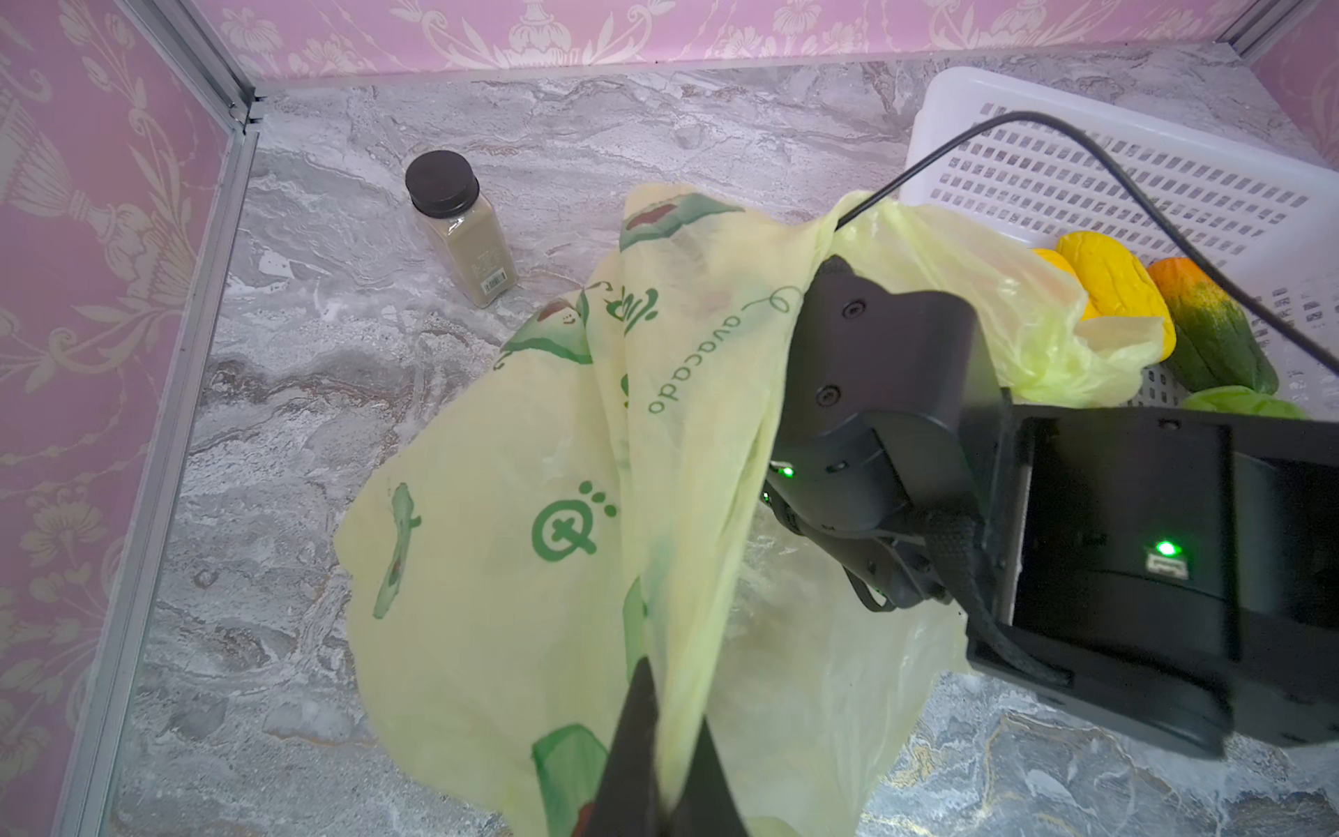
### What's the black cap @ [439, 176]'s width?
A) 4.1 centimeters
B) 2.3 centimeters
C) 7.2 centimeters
A

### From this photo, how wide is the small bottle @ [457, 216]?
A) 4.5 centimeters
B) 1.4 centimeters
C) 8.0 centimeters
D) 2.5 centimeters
A

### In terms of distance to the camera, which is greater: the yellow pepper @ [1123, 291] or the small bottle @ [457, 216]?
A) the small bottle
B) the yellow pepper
B

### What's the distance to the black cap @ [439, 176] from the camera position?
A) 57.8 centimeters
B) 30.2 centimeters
B

